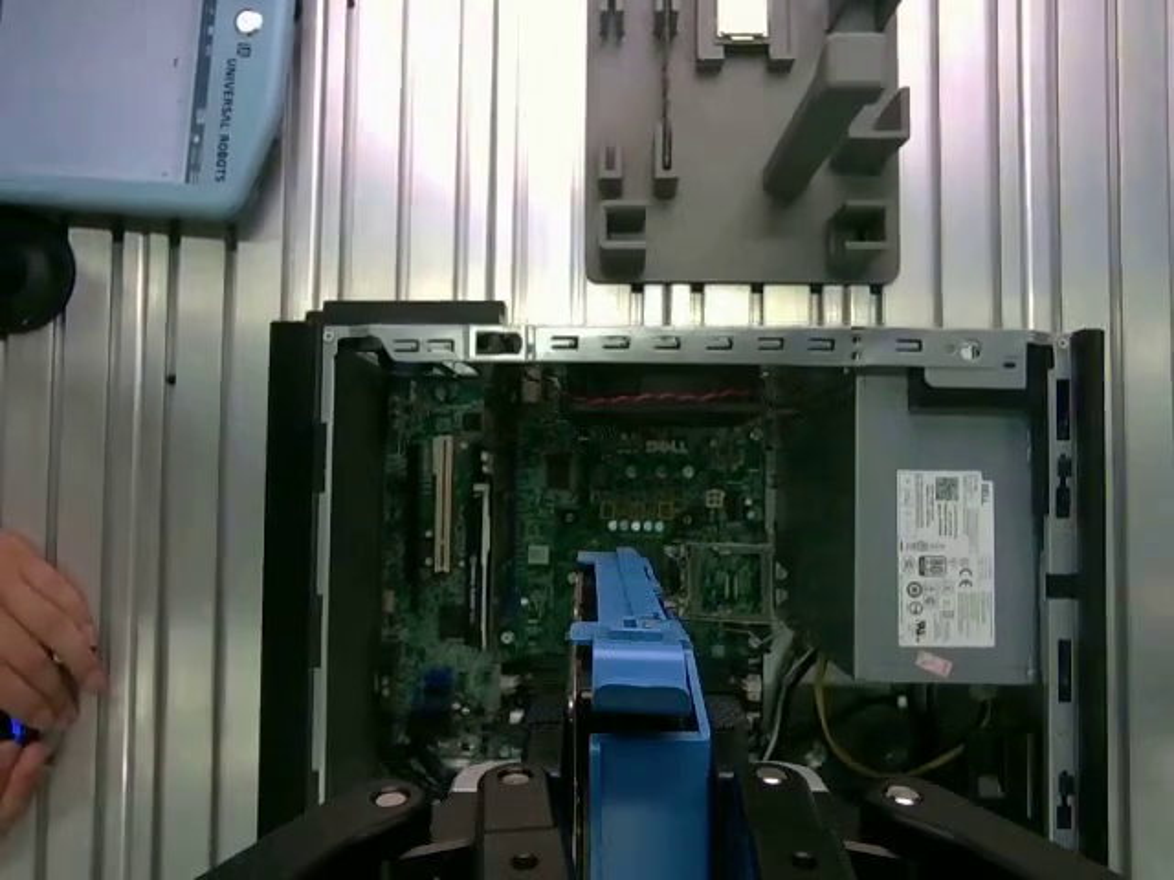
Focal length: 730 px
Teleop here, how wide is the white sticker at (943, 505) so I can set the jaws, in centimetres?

Close to 4.1cm.

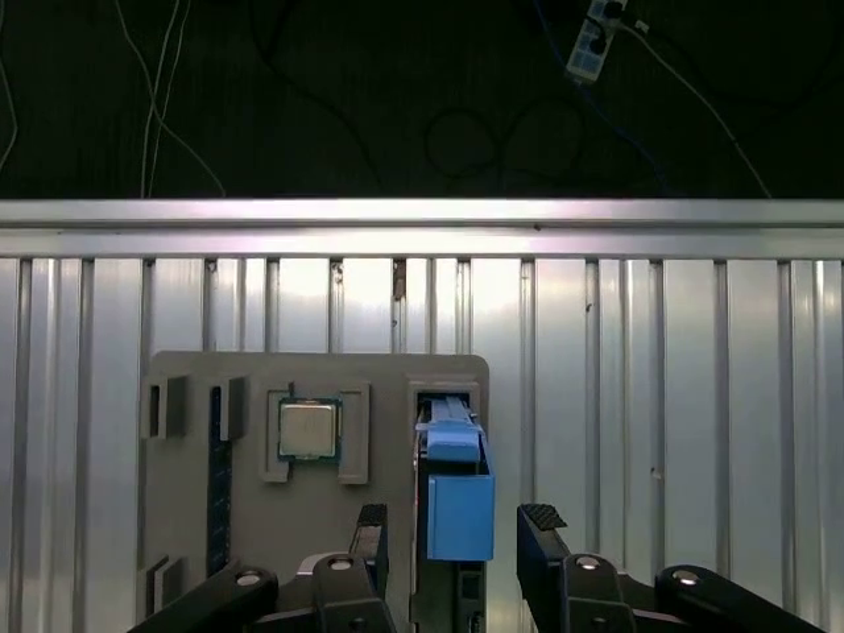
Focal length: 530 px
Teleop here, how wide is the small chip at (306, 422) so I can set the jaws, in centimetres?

Close to 3.3cm.

